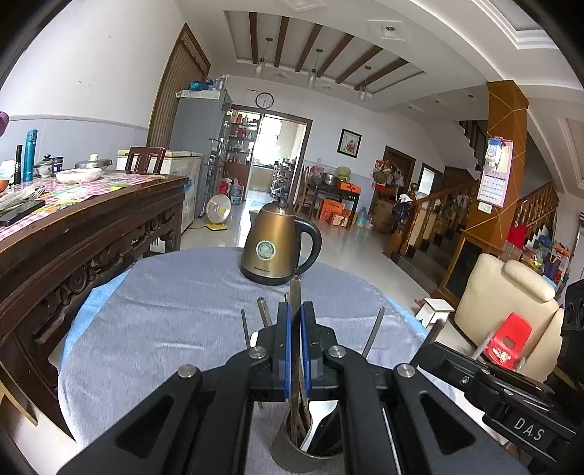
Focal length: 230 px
(1) What's the depth to pixel x=301, y=78? Use m.
Solution: 3.33
(2) Give me the direct distance from pixel x=421, y=86 to pixel x=270, y=126. Use m.
Solution: 3.22
(3) Depth of pixel x=191, y=197 from the viewer? Use m.
Solution: 2.35
(4) Pixel x=256, y=113: less than 7.3 metres from camera? (yes/no)
Solution: Yes
(5) How much farther from the viewer is pixel x=270, y=126 than pixel x=173, y=136? Use m.
Solution: 1.97
(6) Is pixel x=421, y=86 farther from the camera than pixel x=467, y=307, or is it the other way around?
Solution: pixel x=421, y=86
